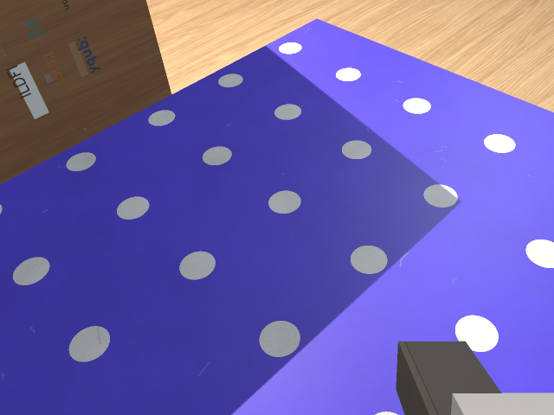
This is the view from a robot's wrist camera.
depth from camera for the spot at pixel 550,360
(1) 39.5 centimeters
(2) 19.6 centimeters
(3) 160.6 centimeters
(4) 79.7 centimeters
(2)
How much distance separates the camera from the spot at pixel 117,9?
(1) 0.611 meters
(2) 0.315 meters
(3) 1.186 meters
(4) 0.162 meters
(1)
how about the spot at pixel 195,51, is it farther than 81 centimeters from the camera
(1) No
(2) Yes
(2)
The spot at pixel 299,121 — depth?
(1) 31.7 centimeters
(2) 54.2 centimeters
(1)
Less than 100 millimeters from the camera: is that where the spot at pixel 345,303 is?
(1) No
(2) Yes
(1)
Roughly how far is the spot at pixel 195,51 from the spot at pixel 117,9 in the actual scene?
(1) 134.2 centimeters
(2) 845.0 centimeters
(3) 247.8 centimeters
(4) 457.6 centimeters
(1)
